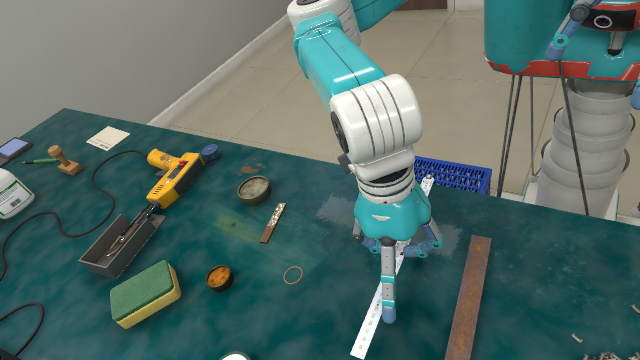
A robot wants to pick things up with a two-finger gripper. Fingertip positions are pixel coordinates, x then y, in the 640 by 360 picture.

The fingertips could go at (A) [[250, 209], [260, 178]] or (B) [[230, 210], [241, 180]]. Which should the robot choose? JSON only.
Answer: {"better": "A", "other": "slips"}

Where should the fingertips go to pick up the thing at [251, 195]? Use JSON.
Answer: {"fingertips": [[235, 203], [275, 183]]}

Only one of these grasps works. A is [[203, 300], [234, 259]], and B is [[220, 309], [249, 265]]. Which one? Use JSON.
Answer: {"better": "A", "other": "slips"}

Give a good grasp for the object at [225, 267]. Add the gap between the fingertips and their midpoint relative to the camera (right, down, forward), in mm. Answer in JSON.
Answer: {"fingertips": [[204, 293], [237, 267]], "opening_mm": 61, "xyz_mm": [-153, 156, 595]}

